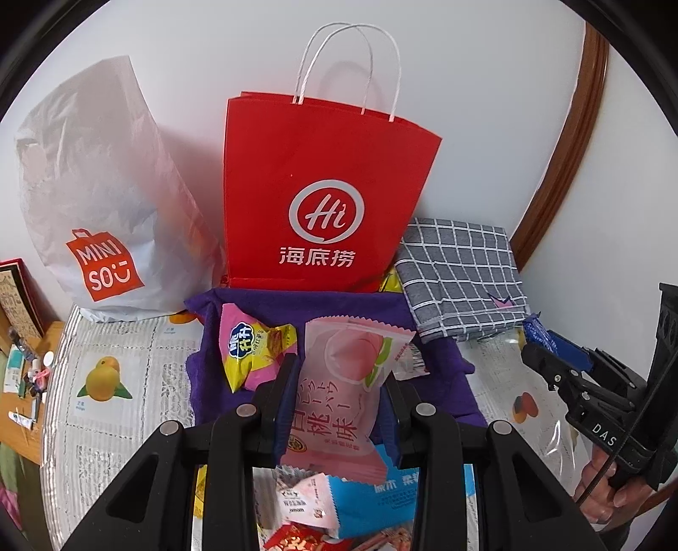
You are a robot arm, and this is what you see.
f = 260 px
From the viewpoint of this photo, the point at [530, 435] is 0.28 m away.
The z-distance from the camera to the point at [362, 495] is 0.17 m.
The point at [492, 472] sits 0.05 m from the camera.
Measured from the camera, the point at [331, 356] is 0.10 m away.
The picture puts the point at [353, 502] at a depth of 0.16 m.
